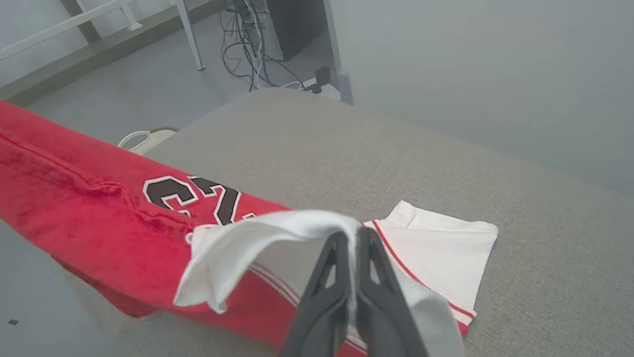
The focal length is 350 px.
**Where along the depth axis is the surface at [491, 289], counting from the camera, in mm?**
About 325 mm

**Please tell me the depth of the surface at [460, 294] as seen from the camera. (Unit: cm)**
About 32.3 cm

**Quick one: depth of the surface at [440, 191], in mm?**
About 436 mm

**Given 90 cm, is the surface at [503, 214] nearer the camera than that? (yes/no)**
Yes

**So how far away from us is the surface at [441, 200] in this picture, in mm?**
About 423 mm

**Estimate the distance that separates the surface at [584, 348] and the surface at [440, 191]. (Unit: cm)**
About 22.3 cm

